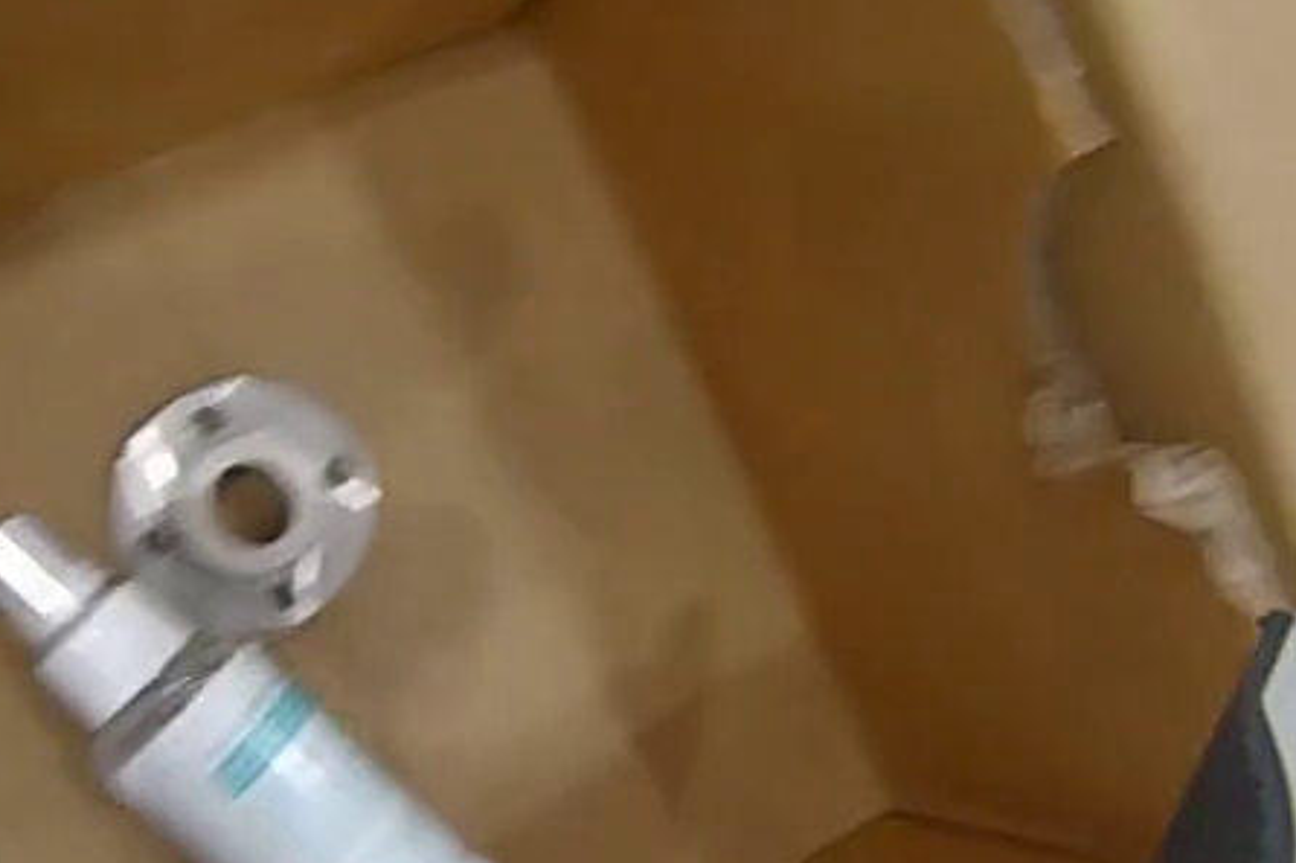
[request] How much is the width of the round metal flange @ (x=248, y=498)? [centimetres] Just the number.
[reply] 5.3
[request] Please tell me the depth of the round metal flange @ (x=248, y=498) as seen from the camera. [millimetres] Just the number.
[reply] 294
